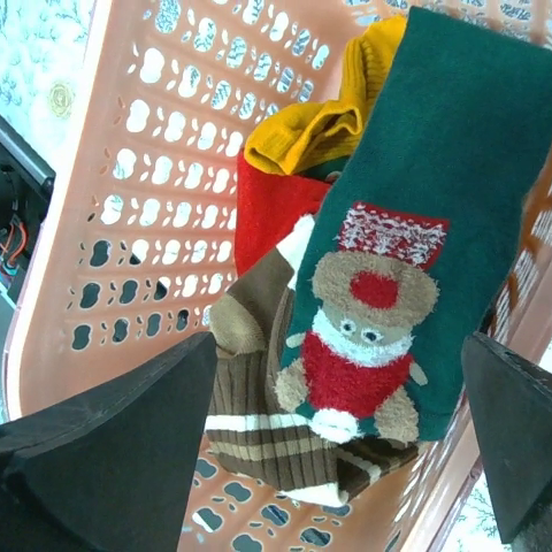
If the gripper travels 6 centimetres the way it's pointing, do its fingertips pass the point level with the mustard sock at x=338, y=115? No.
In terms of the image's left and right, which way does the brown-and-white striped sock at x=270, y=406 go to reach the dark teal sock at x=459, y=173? Right.
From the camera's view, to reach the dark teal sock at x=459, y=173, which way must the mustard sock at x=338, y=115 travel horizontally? Right.
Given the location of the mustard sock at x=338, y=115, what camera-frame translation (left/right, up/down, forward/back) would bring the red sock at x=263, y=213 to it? Right: 4.1 centimetres, then up: 4.6 centimetres, then back: 2.1 centimetres.
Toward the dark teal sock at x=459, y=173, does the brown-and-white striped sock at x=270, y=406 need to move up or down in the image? Up.
